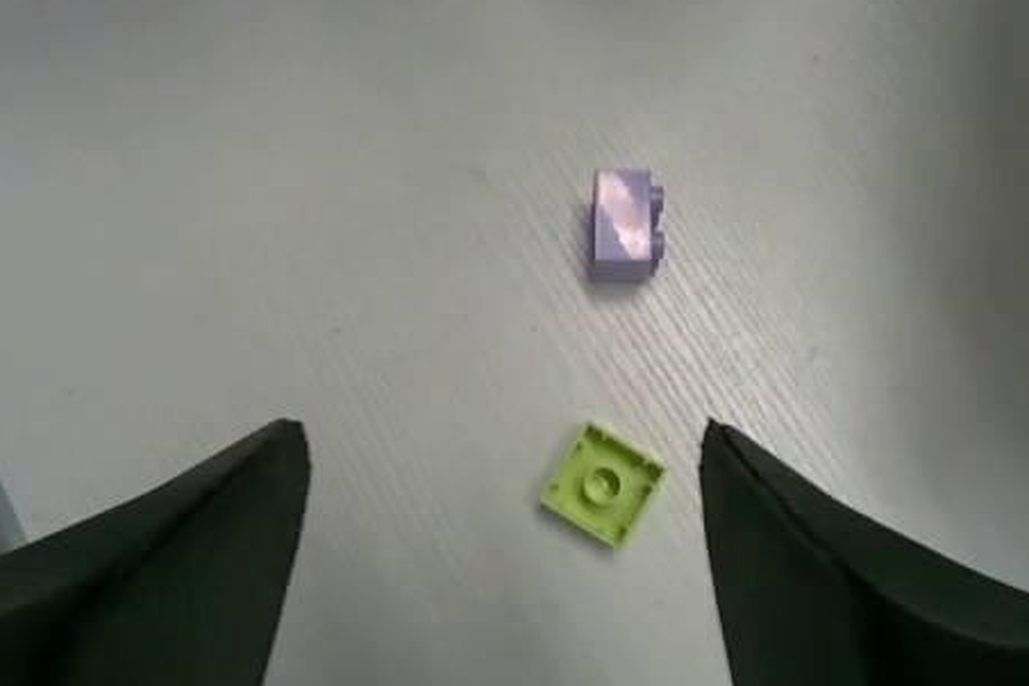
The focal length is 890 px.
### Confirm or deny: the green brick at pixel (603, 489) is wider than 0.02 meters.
yes

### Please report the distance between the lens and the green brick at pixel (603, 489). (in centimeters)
30.6 centimeters

